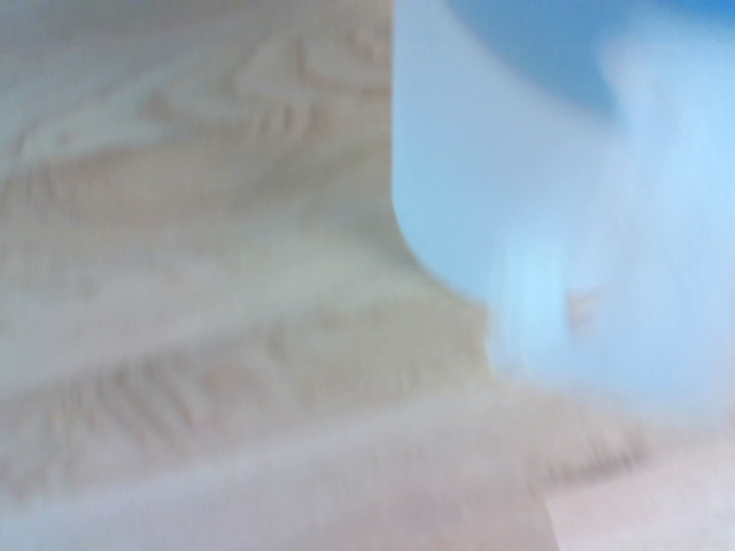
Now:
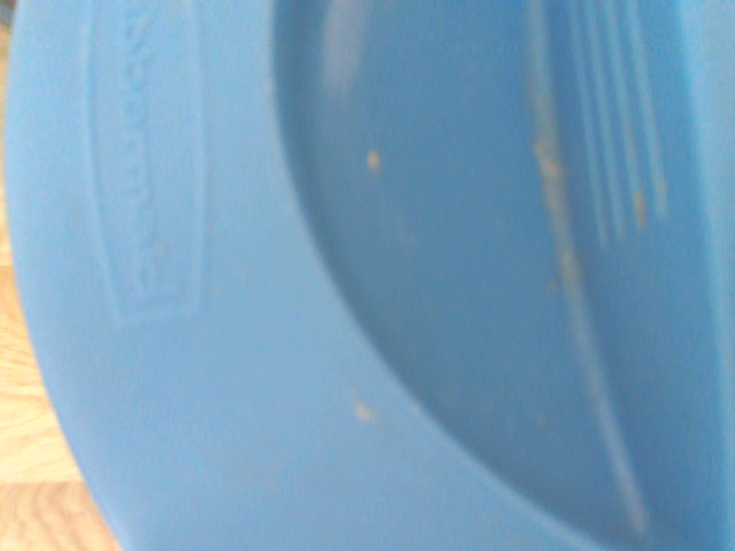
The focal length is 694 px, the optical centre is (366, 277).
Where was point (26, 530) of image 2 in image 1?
[98, 415]
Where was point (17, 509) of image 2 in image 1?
[85, 397]
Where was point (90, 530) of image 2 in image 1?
[163, 401]
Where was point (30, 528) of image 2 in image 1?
[102, 412]
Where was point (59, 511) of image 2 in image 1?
[128, 389]
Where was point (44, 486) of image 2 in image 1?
[108, 369]
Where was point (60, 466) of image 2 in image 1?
[121, 347]
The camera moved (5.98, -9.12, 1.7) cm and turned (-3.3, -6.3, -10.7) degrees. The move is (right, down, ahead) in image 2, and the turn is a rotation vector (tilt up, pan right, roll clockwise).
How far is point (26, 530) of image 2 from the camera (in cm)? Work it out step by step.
Same point in image 1: (98, 415)
Lens distortion: small
Corrected for the turn = (98, 415) rotated by (3.3, 6.3, 10.7) degrees = (168, 327)
Parallax in y = 327 − 530 = -203 px
Pixels from centre = 327 − 277 = 50 px
Depth = (focal length × move down − pixels from centre × move ahead) / parallax = (694 × (-9.12) − 50 × 1.7) / (-203) = (-6329.28 − 85) / (-203) = -6414.28 / (-203) = 31.6 cm
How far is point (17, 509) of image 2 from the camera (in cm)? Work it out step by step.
Same point in image 1: (85, 397)
Lens distortion: small
Corrected for the turn = (85, 397) rotated by (3.3, 6.3, 10.7) degrees = (159, 308)
Parallax in y = 308 − 509 = -201 px
Pixels from centre = 308 − 277 = 31 px
Depth = (focal length × move down − pixels from centre × move ahead) / parallax = (694 × (-9.12) − 31 × 1.7) / (-201) = (-6329.28 − 52.7) / (-201) = -6381.98 / (-201) = 31.8 cm
